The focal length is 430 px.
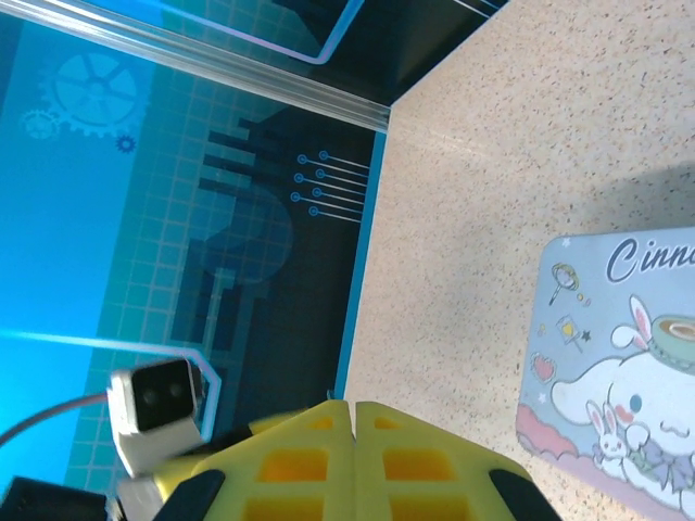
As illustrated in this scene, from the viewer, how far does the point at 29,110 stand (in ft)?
2.16

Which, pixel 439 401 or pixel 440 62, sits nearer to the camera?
pixel 439 401

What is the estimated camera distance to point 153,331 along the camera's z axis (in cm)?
70.5

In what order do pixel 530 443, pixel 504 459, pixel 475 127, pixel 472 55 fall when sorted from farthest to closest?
1. pixel 472 55
2. pixel 475 127
3. pixel 530 443
4. pixel 504 459

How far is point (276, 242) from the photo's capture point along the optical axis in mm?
782

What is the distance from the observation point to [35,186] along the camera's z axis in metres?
0.66

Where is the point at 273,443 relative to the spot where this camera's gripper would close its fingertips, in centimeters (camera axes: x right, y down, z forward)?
(-1.4, -0.4, -2.1)

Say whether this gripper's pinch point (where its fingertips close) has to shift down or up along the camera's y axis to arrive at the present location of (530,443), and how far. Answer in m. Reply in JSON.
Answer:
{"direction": "down", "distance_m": 0.070}

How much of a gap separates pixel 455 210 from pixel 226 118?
469 mm

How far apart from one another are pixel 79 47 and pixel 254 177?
0.34m

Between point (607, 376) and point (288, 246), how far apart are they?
2.079ft

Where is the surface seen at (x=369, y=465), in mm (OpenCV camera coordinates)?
(3, 31, 65)

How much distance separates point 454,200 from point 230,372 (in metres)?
0.49

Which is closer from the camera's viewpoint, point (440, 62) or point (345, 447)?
point (345, 447)

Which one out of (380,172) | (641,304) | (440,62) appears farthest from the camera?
(380,172)

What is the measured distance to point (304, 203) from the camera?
80.2 cm

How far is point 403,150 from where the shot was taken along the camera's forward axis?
0.69 meters

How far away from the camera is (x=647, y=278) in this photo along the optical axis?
0.655ft

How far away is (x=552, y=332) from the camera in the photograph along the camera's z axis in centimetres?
24.7

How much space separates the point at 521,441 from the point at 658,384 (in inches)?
3.57

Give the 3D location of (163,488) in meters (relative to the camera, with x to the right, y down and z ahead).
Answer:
(-0.085, 0.102, 0.192)

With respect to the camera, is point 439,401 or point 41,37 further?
point 41,37

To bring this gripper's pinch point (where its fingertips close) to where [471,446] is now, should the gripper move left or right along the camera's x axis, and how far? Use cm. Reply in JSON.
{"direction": "right", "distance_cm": 1.9}

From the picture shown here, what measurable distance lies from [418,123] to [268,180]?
0.29 metres

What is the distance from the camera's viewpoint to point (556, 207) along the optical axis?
0.36 meters

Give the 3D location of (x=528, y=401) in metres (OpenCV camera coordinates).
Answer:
(0.108, 0.082, 0.254)

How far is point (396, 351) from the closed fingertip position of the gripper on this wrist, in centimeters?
50.0
